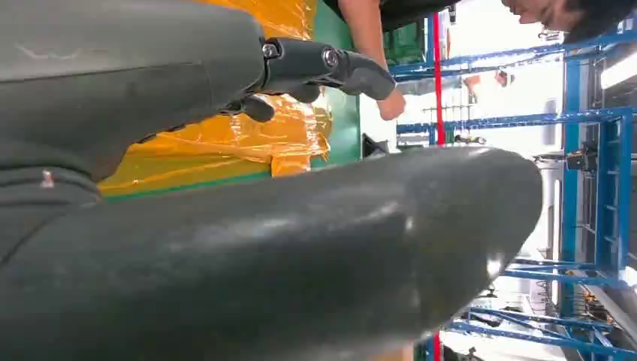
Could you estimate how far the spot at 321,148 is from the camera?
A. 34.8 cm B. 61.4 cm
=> B
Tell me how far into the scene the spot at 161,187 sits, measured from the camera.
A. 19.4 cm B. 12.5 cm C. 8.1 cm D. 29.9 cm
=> D
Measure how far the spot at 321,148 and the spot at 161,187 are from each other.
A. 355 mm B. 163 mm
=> A
